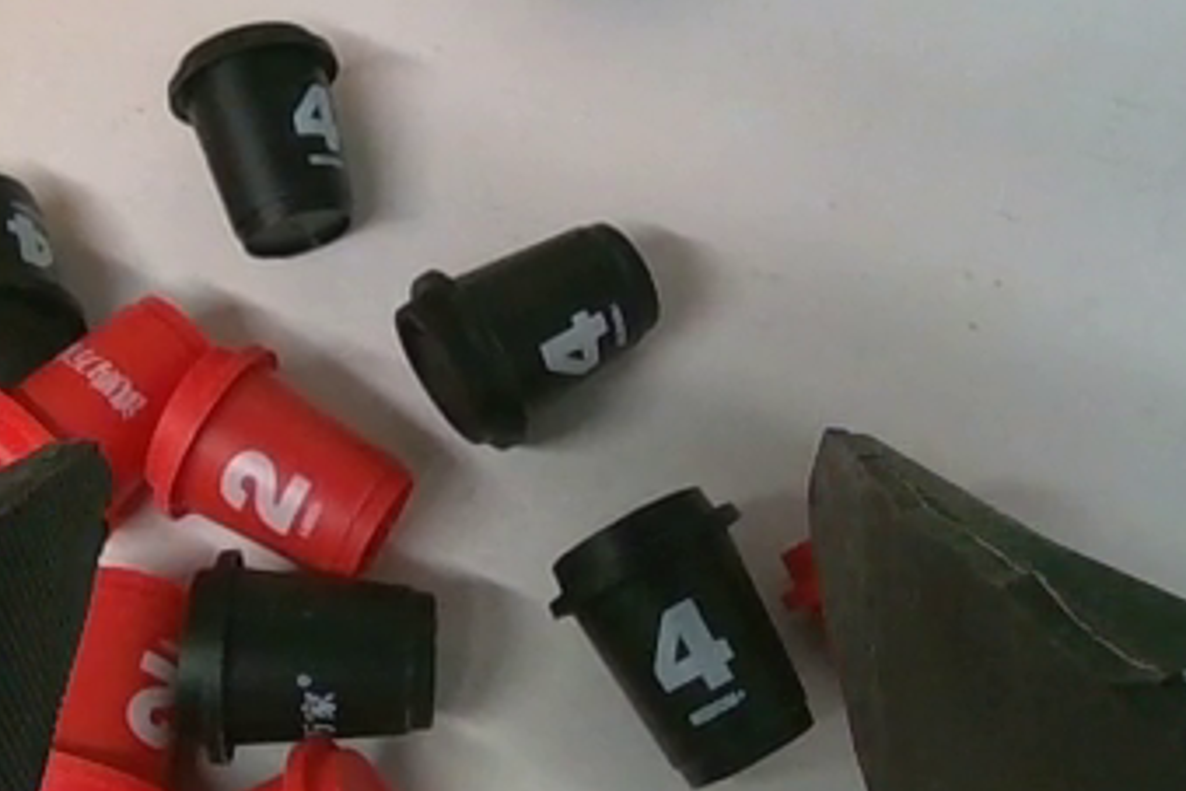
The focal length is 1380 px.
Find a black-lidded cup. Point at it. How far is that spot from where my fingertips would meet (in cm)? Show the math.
Where the fingertips would meet: at (405, 480), depth ≈ 14.9 cm
Black-lidded cup: at (662, 593), depth ≈ 22.2 cm
Ahead = object depth − fingertip depth = 22.2 − 14.9 = 7.3 cm
Right of the fingertips ≈ 3.9 cm
Down from the fingertips ≈ 2.7 cm
Straight-line distance = √(ahead² + right² + down²) = √(7.3² + 3.9² + 2.7²) = 8.7 cm
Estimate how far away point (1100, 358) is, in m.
0.261
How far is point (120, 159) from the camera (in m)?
0.311
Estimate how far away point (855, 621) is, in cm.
13.4
